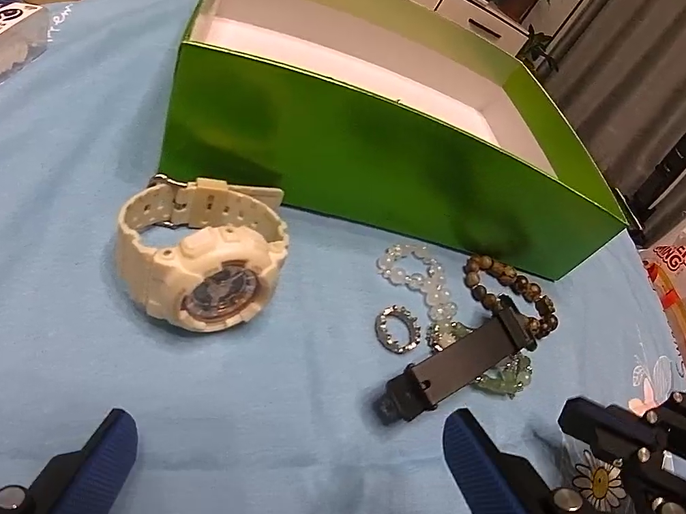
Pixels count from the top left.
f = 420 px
Which half of the photo should I crop off to keep the white watch, left or right?
(A) left (B) right
=> (B) right
If the left half of the photo were blacked out, could you still see the white watch?
(A) yes (B) no
=> (B) no
